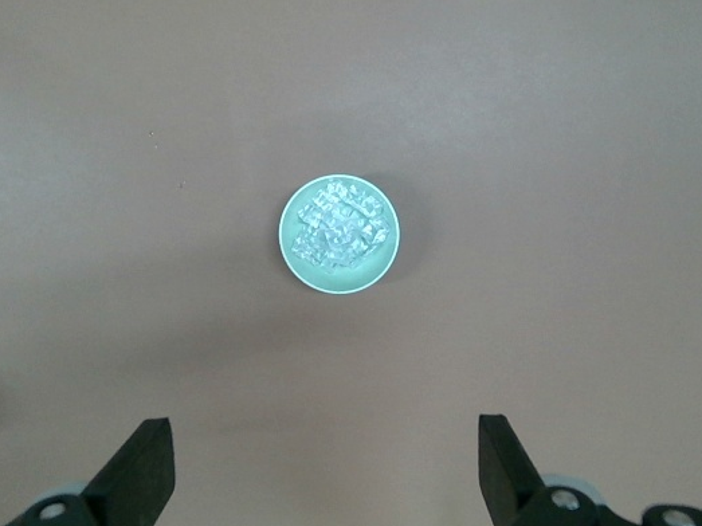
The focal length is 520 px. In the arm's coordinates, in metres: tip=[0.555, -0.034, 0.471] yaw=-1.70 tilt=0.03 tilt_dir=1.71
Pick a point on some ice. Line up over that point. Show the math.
Ice: at (338, 231)
Going straight down, the gripper lands at: (356, 241)
Offset right in the image ~ -0.020 m
Offset up in the image ~ 0.013 m
Image right, in the arm's axes = (cos(yaw), sin(yaw)) = (cos(-1.70), sin(-1.70)) = (-0.129, -0.992)
Image up, in the arm's axes = (-sin(yaw), cos(yaw)) = (0.992, -0.129)
Move = offset right * image right + offset up * image up = -0.020 * (-0.129, -0.992) + 0.013 * (0.992, -0.129) = (0.015, 0.018) m
Goal = tip + move = (0.555, -0.034) + (0.015, 0.018) = (0.570, -0.016) m
Length of the move = sqrt(0.015**2 + 0.018**2) = 0.023 m
Lined up already (within 0.02 m)? 0.023 >= 0.02, so no
